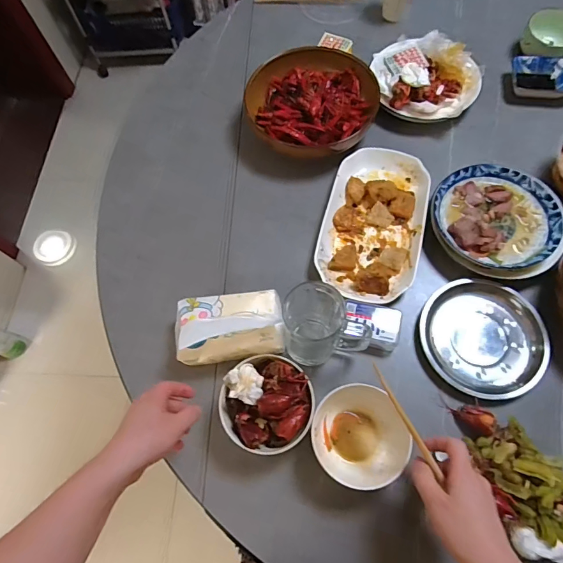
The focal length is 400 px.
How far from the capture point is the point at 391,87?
0.74 m

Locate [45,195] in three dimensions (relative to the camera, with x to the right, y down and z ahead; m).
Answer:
(-1.152, -0.419, 1.966)

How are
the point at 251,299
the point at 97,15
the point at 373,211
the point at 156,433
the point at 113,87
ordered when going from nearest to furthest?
the point at 156,433, the point at 251,299, the point at 373,211, the point at 97,15, the point at 113,87

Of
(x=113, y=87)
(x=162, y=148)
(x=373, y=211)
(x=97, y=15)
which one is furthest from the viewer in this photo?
(x=113, y=87)

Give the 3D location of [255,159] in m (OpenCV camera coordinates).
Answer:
(-0.049, -0.223, 0.739)

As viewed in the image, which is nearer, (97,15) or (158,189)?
(158,189)

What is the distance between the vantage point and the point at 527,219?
2.076 ft

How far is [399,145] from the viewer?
0.74m

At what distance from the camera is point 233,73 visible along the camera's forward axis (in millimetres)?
852

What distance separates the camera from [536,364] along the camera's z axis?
552 millimetres

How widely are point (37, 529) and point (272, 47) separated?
2.997 feet

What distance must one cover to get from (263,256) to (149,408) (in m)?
0.32

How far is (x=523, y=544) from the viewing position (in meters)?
0.48

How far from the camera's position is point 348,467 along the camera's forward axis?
1.653ft

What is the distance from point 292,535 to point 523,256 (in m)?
0.51

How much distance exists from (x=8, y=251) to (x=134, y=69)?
114.2 centimetres

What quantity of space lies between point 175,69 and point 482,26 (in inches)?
25.52

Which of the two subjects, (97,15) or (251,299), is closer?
(251,299)

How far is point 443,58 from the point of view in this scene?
74.2 cm

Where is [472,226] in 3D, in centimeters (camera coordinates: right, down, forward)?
(28.9, -8.3, 60.8)

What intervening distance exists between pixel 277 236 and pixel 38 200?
1.70m

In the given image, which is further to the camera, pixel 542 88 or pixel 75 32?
pixel 75 32

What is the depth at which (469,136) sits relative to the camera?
2.443 ft
